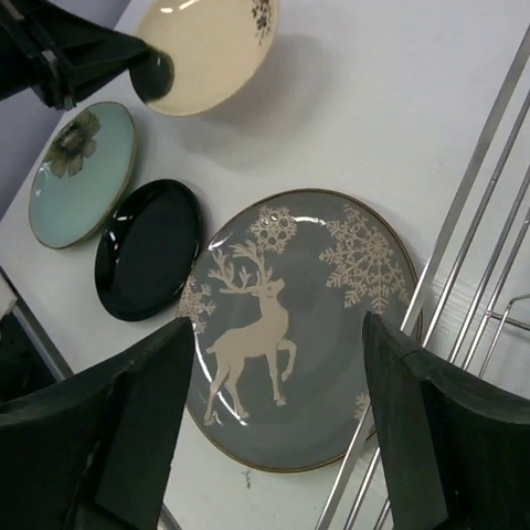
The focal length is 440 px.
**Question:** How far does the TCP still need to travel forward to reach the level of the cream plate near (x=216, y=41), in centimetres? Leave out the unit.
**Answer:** 29.6

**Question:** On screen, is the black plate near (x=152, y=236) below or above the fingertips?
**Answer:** Above.

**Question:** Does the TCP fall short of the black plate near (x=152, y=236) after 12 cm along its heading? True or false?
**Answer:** True.

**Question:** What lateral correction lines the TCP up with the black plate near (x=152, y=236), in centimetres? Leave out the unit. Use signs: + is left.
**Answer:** 13.8

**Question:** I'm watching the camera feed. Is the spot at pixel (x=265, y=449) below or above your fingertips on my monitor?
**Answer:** Below.

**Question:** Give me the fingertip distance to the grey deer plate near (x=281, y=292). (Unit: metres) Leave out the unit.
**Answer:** 0.201

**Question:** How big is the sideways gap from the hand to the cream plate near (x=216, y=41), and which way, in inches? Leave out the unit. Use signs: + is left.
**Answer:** 2.3

